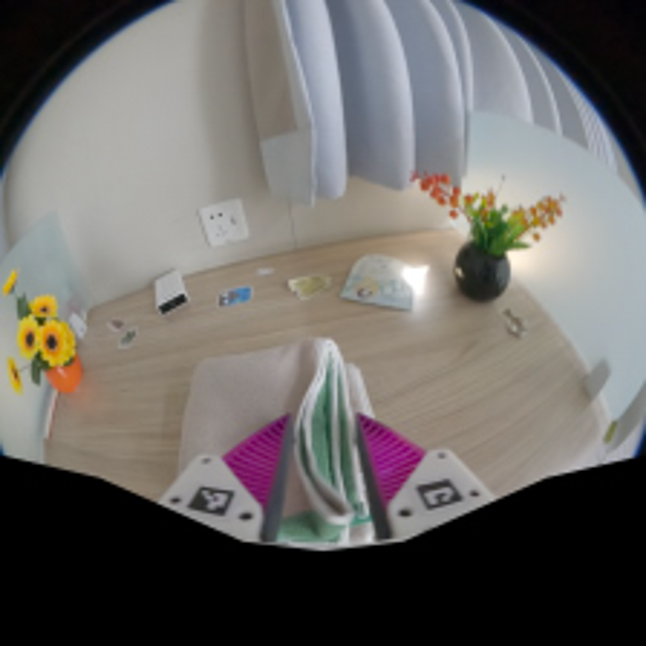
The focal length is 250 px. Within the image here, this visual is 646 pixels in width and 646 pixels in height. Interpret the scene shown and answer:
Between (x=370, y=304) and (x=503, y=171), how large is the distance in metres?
0.394

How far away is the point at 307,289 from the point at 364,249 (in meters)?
0.172

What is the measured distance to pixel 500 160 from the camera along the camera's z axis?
31.4 cm

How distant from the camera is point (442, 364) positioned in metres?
0.289

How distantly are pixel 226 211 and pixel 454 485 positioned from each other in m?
0.515

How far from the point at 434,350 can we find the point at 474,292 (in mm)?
138

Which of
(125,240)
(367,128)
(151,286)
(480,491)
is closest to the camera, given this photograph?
(480,491)

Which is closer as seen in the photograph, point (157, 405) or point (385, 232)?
point (157, 405)

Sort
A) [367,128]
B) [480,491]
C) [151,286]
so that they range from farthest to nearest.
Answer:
[151,286] → [367,128] → [480,491]

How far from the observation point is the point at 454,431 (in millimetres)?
225

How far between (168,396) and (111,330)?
0.285m

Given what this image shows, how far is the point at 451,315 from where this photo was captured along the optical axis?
0.348 m

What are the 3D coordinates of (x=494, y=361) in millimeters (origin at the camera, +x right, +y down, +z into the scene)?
(229, 53, 278)

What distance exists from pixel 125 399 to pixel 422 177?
533mm

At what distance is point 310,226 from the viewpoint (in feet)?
1.640

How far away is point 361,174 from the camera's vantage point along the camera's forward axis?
0.374 m

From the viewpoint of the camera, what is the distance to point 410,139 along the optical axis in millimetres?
285

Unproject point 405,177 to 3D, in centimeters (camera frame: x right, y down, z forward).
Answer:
(12.3, -21.8, 32.1)

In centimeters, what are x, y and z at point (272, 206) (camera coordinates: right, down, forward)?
(-10.0, -22.8, 45.3)

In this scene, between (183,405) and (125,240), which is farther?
(125,240)

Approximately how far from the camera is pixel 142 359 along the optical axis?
0.332 metres

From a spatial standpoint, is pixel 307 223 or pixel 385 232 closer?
pixel 307 223

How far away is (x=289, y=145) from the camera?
0.266 m
